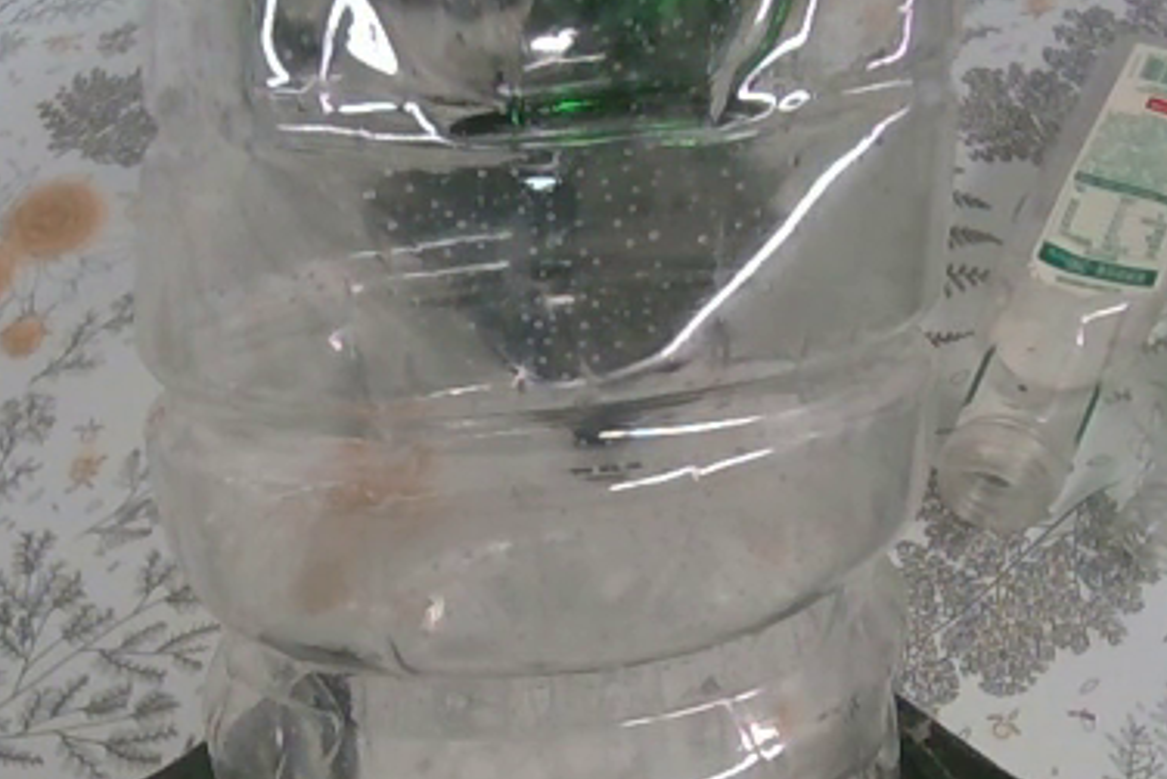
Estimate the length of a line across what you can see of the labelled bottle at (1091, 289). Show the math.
Real span ≈ 5.6 cm
Edge pixels: (1005, 251), (1155, 318)
Apparent span = √((1155 - 1005)² + (318 - 251)²) = 164 px
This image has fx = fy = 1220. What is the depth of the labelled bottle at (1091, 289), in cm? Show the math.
Distance = focal length × real span / apparent span = 1220 × 5.6 / 164 = 41.7 cm
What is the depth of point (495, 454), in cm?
8.2
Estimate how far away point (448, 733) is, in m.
0.086
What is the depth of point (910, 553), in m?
0.434
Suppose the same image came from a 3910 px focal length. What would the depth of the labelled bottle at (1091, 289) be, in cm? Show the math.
Distance = focal length × real span / apparent span = 3910 × 5.6 / 164 = 133.5 cm
